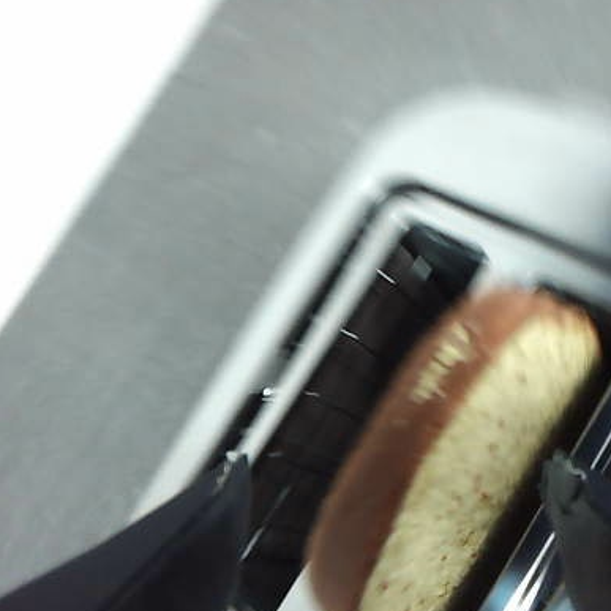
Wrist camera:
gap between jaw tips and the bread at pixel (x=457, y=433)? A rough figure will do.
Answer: The gap is 4 cm.
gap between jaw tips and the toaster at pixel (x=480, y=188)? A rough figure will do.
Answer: The gap is 13 cm.
